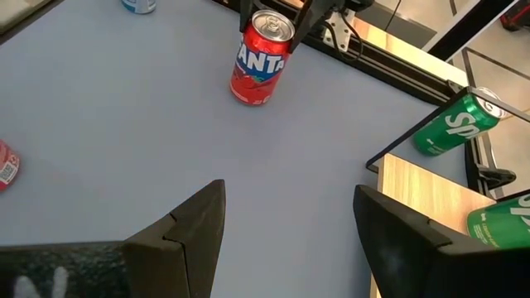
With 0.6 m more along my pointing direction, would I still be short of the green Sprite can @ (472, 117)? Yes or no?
no
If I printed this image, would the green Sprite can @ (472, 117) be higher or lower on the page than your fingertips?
In the image, the green Sprite can @ (472, 117) appears higher than the fingertips.
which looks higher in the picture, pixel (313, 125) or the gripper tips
In the picture, pixel (313, 125) appears higher than the gripper tips.
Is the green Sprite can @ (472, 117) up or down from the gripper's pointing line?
Shift down.
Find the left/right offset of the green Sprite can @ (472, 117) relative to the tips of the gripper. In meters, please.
Approximately 0.279 m to the right.
